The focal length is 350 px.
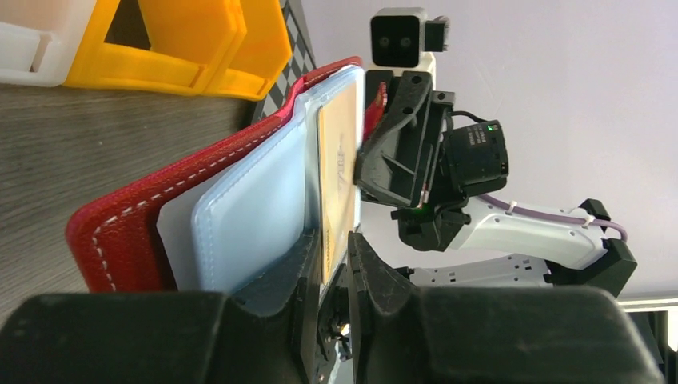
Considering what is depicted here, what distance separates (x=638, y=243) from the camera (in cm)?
76.1

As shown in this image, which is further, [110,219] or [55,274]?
[55,274]

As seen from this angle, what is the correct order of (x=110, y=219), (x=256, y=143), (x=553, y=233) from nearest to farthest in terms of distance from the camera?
(x=110, y=219) < (x=256, y=143) < (x=553, y=233)

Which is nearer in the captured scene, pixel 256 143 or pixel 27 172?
pixel 256 143

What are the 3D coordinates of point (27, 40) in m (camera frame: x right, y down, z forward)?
(-0.143, -0.070, 0.157)

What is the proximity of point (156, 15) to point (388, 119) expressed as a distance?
0.699 ft

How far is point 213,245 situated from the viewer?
0.082 m

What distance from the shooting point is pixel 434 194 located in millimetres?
361

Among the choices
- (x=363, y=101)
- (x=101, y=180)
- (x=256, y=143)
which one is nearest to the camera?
(x=256, y=143)

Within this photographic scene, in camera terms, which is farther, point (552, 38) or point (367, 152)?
point (552, 38)

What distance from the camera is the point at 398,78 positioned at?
0.850 ft

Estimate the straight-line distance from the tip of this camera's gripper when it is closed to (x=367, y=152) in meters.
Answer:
0.061

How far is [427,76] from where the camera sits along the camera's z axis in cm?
25.3

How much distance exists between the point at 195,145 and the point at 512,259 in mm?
442

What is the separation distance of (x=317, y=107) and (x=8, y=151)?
0.176m

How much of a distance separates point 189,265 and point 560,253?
0.439 m

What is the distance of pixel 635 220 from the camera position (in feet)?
2.453

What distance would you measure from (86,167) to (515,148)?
30.16 inches

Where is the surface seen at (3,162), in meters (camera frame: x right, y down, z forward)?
(-0.175, -0.016, 0.178)

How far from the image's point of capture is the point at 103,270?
2.77 inches

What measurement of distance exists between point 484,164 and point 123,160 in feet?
0.980

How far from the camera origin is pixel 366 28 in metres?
0.731

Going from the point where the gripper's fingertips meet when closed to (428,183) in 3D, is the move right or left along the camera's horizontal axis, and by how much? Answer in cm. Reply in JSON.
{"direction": "right", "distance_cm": 7.1}

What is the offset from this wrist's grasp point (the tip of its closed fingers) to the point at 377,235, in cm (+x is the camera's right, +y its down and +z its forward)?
(10.3, 9.1, 74.1)

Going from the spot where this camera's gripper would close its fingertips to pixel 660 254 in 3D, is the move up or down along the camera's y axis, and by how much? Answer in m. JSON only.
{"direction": "down", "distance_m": 0.119}

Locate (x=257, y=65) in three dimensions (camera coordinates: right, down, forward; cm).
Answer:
(-9.4, -14.6, 39.3)

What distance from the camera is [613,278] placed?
39.5cm
